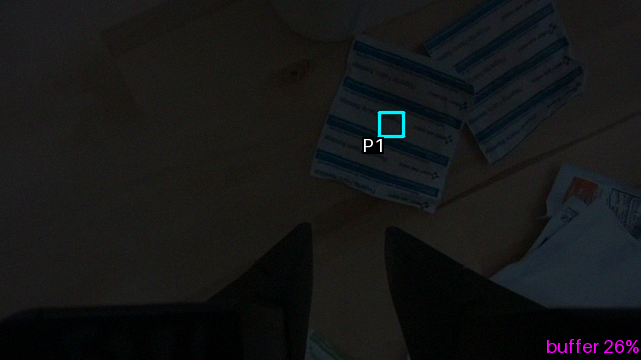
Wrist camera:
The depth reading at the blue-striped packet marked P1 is 5.9 inches.
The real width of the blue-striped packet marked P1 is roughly 2.4 inches.
